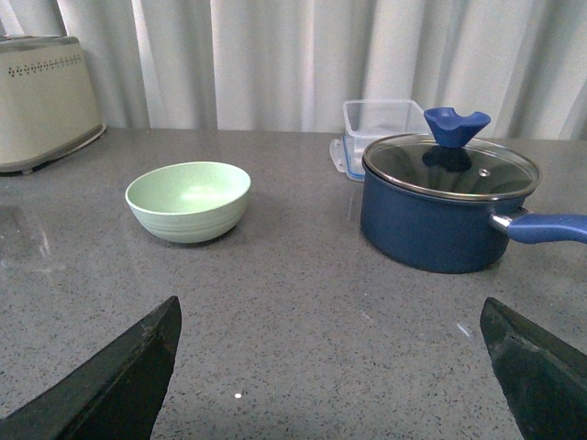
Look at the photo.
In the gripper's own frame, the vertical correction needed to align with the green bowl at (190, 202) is 0.134 meters down.
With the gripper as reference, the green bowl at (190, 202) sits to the left.
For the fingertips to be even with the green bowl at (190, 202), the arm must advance 0.331 meters.
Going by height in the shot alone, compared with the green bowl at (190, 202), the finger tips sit lower.
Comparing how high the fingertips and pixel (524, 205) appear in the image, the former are lower.
